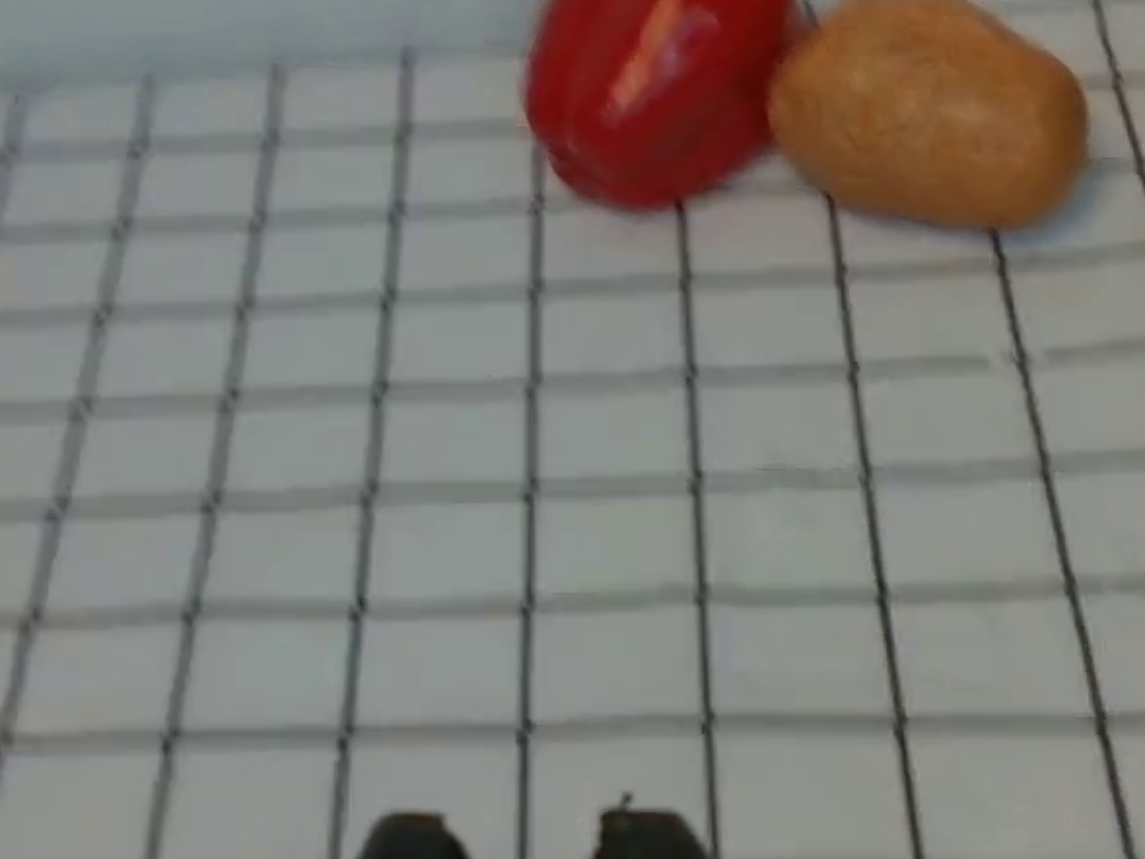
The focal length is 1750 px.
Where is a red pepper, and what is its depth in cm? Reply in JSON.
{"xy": [669, 26], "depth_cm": 51.5}
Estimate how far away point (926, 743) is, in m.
0.426
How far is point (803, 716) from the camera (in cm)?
43.6
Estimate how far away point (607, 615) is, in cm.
46.2
